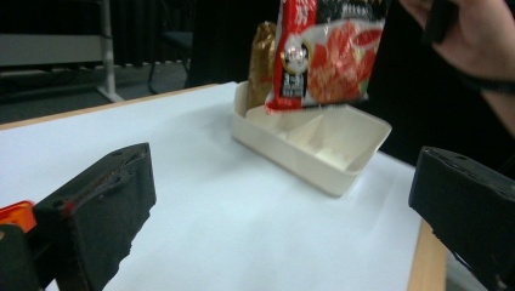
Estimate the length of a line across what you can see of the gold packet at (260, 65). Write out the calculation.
True size: about 13.4 cm
Opposite edges: (257, 105), (265, 22)
Size in pixels = sqrt((265 - 257)^2 + (105 - 22)^2) = 83 px
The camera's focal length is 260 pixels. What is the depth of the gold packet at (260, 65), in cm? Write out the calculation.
Depth = focal length * true size / size in pixels = 260 * 13.4 / 83 = 42.0 cm
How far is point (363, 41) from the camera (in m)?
0.32
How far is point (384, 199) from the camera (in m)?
0.41
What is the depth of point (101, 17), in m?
1.48
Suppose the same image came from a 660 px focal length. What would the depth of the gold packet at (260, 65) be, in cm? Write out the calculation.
Depth = focal length * true size / size in pixels = 660 * 13.4 / 83 = 106.6 cm
